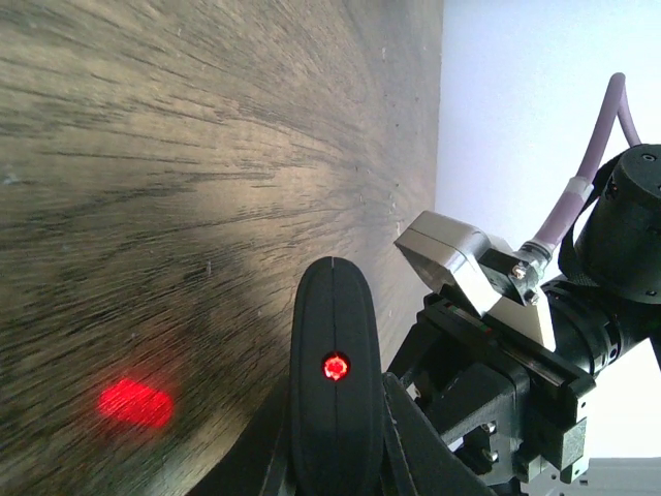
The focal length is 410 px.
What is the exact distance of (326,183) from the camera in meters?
0.165

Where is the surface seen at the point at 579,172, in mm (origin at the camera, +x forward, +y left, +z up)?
(186, -114, 37)

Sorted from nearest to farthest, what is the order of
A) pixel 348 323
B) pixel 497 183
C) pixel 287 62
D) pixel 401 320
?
pixel 348 323, pixel 287 62, pixel 401 320, pixel 497 183

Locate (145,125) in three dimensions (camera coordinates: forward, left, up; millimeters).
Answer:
(70, 33, 22)

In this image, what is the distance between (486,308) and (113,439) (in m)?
0.157

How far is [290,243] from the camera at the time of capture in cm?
13.4

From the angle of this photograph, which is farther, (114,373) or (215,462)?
(215,462)

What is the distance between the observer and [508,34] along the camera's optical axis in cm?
71.5

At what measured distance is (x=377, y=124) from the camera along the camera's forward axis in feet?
0.824

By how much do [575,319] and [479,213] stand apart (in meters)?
0.573

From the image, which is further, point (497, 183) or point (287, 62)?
point (497, 183)

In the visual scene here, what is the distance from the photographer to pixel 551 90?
0.706 m

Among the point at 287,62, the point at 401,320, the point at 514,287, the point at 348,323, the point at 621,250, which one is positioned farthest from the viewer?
the point at 401,320

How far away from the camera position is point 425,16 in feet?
1.506

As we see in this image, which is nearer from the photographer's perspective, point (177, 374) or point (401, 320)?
point (177, 374)

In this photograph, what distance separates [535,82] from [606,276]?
2.062 feet

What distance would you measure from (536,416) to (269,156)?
6.66 inches

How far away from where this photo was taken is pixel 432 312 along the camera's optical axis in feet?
0.757

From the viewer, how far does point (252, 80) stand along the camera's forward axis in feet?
0.342

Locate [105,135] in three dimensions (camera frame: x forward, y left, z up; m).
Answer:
(0.063, 0.036, 0.018)

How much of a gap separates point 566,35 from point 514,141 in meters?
0.191

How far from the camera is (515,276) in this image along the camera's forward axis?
158mm

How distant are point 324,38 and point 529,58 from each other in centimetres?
70.6
